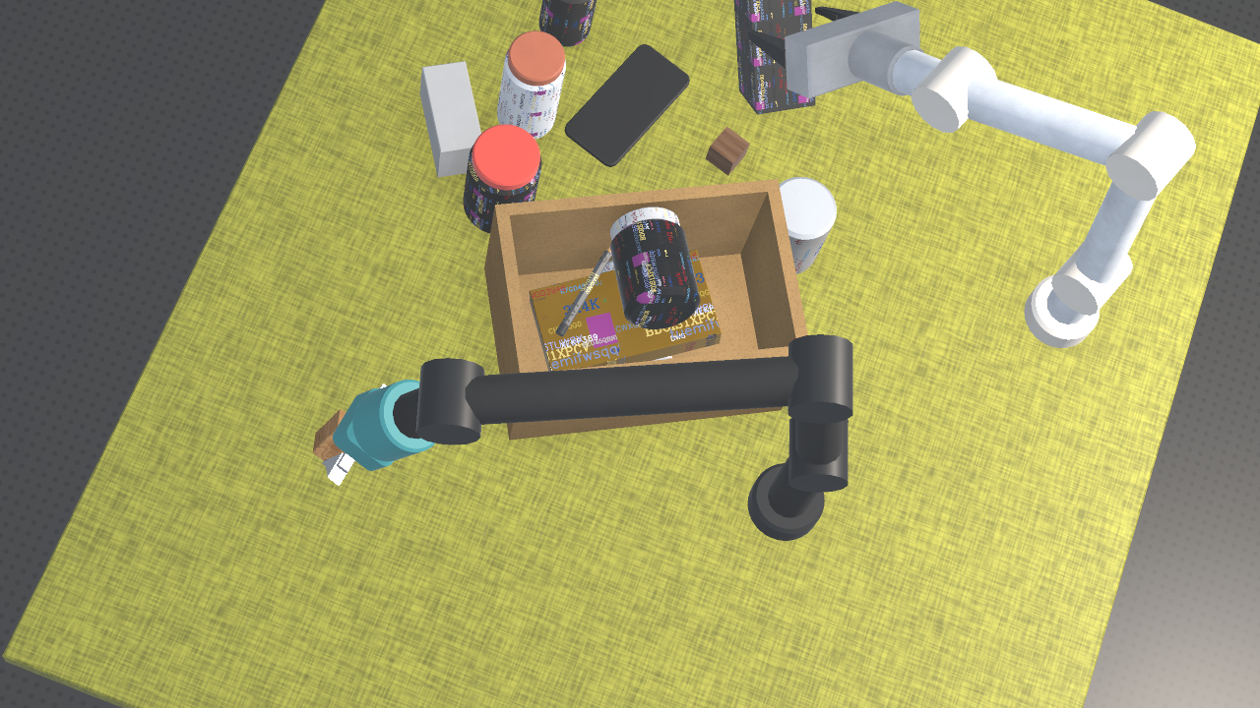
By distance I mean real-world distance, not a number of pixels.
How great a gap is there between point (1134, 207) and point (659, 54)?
2.012 ft

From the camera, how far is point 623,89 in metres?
2.544

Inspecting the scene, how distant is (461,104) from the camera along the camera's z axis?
244.7 cm

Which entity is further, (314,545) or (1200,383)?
(1200,383)

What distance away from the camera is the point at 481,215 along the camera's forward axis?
243.1cm

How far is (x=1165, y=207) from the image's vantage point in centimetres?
258.8

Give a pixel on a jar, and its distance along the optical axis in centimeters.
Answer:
(532,83), 238.6 centimeters

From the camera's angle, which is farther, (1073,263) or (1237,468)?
(1237,468)

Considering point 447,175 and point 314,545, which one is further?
point 447,175

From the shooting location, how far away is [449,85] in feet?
8.051

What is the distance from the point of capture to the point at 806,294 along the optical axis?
8.178 ft

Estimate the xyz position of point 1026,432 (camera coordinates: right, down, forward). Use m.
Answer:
(0.437, 0.086, 2.468)

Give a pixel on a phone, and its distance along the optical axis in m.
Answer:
[627,105], 2.538 m

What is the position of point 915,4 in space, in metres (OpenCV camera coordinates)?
(0.338, -0.414, 2.642)

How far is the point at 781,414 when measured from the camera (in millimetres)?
2439

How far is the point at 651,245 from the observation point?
2.277m

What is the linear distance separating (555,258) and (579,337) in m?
0.129

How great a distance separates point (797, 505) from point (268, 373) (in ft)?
1.901

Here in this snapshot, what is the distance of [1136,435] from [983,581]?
253 mm
